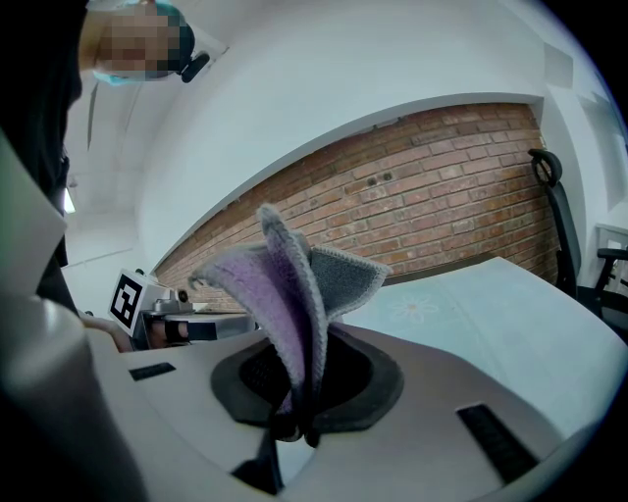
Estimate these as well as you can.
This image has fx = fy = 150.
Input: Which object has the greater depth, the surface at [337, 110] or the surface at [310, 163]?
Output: the surface at [310, 163]
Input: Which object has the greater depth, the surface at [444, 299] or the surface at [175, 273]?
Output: the surface at [175, 273]
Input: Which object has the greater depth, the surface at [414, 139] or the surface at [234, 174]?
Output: the surface at [234, 174]
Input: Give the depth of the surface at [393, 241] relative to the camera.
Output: roughly 61.6 centimetres
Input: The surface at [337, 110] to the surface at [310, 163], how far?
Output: roughly 27.5 centimetres
